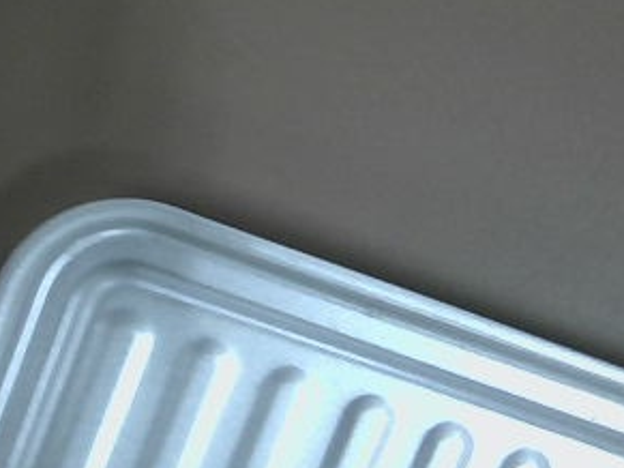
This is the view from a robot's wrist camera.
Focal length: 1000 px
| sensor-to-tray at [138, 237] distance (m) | 0.213 |
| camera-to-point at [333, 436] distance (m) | 0.230 |
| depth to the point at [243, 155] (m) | 0.218 |
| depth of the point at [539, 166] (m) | 0.231 |
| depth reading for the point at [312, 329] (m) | 0.225 |
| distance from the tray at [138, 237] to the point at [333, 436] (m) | 0.064 |
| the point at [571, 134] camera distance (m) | 0.231 |
